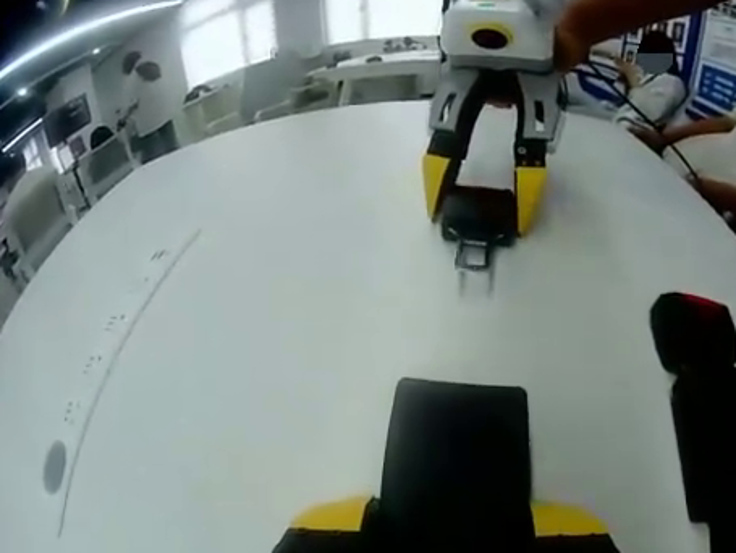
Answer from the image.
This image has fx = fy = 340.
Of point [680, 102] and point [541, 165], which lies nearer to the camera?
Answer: Point [541, 165]
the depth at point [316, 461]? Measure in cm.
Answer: 13.2 cm
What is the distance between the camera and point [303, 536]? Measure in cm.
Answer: 7.3 cm
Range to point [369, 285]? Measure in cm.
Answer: 21.3 cm
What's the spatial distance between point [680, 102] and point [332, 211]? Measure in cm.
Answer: 197.5 cm
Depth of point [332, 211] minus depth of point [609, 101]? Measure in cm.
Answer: -120.4 cm
